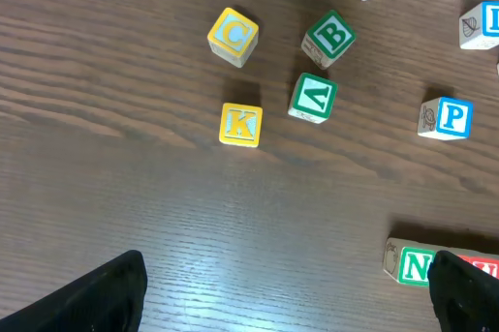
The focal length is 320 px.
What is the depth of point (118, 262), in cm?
8.3
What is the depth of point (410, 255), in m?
0.254
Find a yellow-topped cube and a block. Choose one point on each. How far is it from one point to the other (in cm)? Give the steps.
Yellow-topped cube: at (240, 118), depth ~ 24.0 cm
Block: at (234, 33), depth ~ 24.1 cm
Offset in the image plane ~ 6.6 cm
Depth offset = 24.1 - 24.0 = 0.1 cm
Distance = sqrt(offset in the image plane**2 + depth offset**2) = sqrt(6.6**2 + 0.1**2) = 6.6 cm
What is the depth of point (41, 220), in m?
0.251
